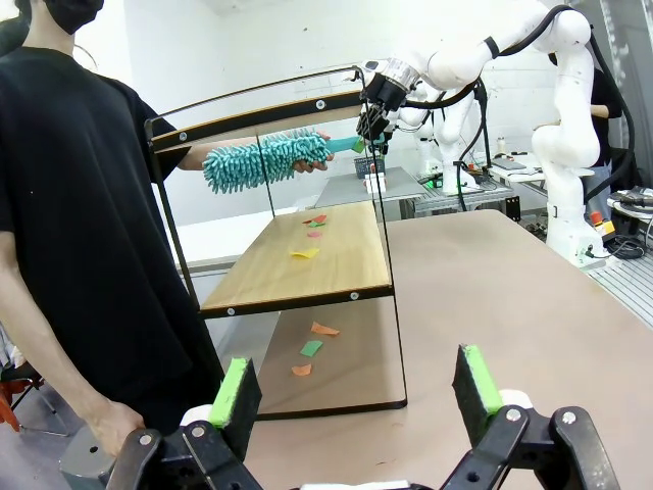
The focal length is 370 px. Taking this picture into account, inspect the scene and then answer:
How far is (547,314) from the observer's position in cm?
50.6

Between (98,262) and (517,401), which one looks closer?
(517,401)

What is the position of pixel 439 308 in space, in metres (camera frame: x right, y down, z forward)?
(0.185, 0.097, 0.594)

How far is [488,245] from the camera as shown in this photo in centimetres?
81.2

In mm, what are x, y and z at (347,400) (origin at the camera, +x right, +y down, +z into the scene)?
(23, 183, 427)

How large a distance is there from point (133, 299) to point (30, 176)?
23.8 cm

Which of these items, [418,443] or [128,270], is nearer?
[418,443]

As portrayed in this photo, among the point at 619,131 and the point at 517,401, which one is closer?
the point at 517,401

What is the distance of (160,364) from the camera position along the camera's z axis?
0.537m

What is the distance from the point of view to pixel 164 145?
31.3 centimetres

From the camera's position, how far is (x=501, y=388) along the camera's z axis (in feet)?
1.273

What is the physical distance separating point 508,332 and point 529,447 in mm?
463

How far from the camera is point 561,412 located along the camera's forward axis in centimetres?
8.3

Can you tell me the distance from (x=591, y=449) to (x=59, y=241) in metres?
0.534

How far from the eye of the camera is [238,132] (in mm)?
317

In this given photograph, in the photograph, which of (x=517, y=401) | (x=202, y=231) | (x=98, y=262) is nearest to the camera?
(x=517, y=401)

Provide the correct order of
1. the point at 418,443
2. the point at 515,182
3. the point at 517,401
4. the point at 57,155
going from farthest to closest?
1. the point at 515,182
2. the point at 57,155
3. the point at 418,443
4. the point at 517,401

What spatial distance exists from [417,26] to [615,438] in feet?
11.767

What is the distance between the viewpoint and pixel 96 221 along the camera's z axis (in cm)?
44.0

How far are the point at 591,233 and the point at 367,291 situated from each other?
2.924 ft

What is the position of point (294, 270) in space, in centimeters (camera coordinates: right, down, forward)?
(-3.9, 2.2, 42.5)

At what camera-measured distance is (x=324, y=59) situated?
3084mm

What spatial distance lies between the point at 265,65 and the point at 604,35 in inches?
131.57
